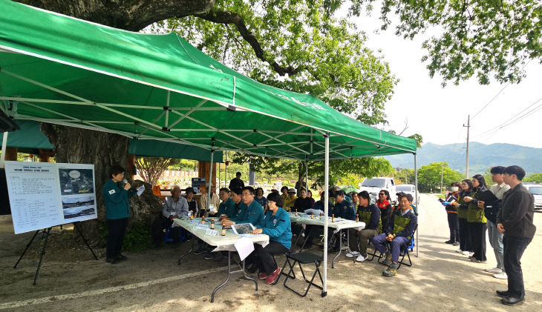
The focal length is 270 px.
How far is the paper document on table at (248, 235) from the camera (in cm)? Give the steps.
Endpoints: (238, 234), (261, 234)
Actual span ≈ 33.7 cm
Span in pixels = 261 − 238 = 23 px
Distance = focal length × actual span / span in pixels = 270 × 33.7 / 23 = 395.6 cm
